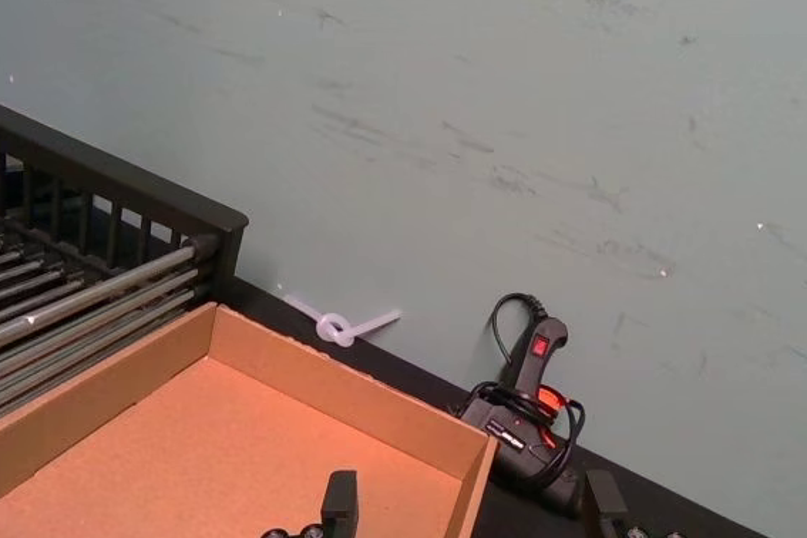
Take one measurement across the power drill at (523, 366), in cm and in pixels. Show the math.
True size ≈ 13.4 cm
Edge pixels: (519, 489), (526, 295)
Apparent size = √((526 - 519)² + (489 - 295)²) = 194 px
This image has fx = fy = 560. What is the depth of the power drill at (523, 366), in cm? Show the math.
Depth = focal length · true size / apparent size = 560 · 13.4 / 194 = 38.7 cm
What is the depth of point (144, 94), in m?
0.442
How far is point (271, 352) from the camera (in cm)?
35.7
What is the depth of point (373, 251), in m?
0.428
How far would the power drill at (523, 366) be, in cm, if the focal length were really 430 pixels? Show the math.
Depth = focal length · true size / apparent size = 430 · 13.4 / 194 = 29.7 cm
